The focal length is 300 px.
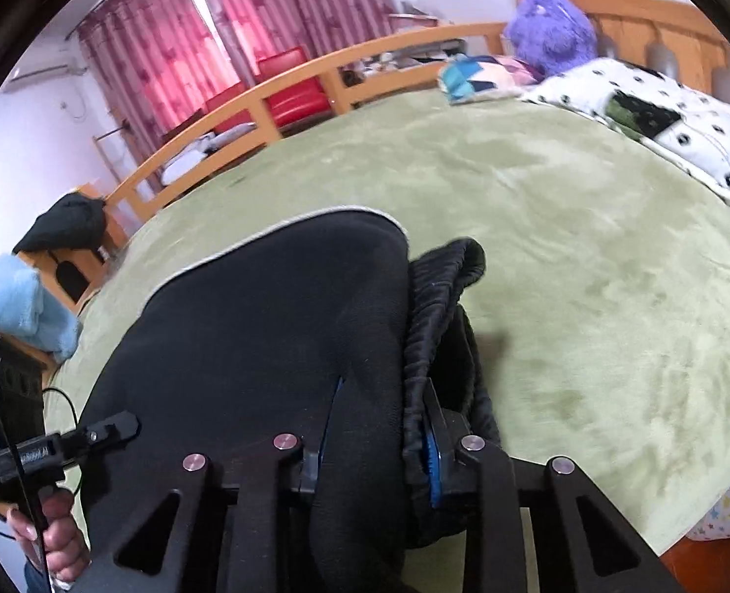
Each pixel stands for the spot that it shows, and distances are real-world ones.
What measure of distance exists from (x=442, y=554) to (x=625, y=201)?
15.98 inches

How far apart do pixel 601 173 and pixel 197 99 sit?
2.54 m

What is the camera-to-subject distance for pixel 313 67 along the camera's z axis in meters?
0.80

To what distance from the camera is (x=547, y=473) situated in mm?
60

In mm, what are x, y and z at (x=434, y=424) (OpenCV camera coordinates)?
(21, 39, 84)

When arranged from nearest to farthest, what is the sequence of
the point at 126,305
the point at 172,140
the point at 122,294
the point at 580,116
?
the point at 580,116, the point at 126,305, the point at 122,294, the point at 172,140

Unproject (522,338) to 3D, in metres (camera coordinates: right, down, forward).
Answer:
(0.117, 0.031, 0.204)

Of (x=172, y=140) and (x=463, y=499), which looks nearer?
(x=463, y=499)

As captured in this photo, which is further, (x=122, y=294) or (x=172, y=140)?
(x=172, y=140)

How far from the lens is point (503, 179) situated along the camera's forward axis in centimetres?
36.1

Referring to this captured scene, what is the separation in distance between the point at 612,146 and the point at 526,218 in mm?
317

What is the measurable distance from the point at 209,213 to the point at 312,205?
0.42 m

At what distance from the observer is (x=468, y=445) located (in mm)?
72

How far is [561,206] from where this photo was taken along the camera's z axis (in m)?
0.29

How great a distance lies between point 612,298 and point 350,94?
1051mm

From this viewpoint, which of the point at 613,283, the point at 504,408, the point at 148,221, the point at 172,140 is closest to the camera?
the point at 504,408

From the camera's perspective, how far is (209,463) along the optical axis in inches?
2.60

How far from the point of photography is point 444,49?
146.1 cm

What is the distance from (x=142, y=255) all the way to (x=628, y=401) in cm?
115.1

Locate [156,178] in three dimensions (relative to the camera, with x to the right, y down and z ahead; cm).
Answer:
(-150.2, -85.6, 168.4)

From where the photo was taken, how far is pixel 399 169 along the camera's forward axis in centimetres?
48.6

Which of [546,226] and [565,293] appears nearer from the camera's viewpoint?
[565,293]

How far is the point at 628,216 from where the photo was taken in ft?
0.79
